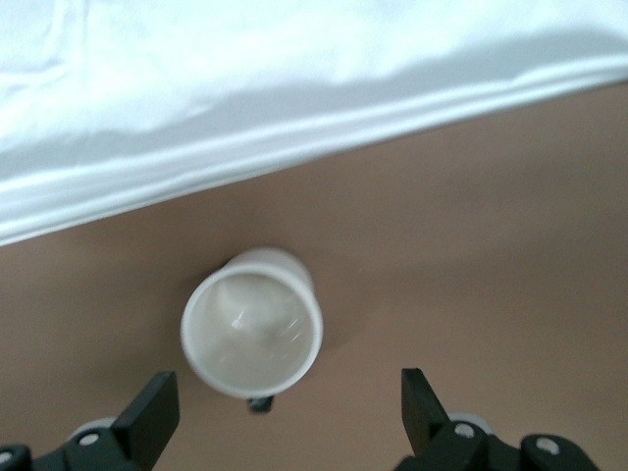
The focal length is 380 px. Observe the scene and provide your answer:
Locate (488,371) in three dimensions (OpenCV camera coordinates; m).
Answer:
(0.158, 0.123, 0.346)

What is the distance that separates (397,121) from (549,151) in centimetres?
13.4

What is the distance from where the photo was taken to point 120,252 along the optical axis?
0.324 meters

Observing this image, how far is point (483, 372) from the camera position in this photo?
1.135ft

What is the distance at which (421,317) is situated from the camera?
1.109 feet

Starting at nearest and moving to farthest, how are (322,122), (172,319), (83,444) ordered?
1. (83,444)
2. (322,122)
3. (172,319)

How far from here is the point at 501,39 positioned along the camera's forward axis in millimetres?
299

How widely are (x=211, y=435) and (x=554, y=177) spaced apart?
384mm

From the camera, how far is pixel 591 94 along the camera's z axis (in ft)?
1.028

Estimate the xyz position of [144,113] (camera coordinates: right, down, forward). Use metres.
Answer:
(-0.140, -0.101, 0.308)

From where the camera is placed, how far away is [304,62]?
0.993 ft

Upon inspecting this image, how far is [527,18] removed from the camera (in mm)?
298

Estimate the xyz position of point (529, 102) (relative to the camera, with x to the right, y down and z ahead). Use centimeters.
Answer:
(17.6, -11.1, 31.2)

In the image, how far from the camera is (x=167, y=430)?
0.454 ft

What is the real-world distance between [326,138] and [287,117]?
0.036 m

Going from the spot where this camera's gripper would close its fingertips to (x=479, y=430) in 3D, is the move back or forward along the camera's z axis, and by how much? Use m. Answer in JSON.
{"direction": "back", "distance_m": 0.061}

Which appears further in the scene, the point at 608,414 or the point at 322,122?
the point at 608,414

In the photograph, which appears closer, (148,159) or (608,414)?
(148,159)

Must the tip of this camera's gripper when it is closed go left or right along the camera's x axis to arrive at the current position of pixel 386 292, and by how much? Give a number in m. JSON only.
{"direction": "right", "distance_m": 0.072}

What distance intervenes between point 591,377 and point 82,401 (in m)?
0.467

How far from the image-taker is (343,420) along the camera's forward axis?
1.151 ft

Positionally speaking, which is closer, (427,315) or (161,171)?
(161,171)

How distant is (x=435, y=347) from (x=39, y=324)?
35.3cm

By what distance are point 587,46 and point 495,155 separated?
10.6 centimetres

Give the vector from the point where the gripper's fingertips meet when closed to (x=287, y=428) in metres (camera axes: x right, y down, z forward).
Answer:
(-0.016, 0.118, 0.188)

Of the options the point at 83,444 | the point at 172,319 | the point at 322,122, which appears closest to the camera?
the point at 83,444

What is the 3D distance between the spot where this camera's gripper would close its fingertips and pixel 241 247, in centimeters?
17.9
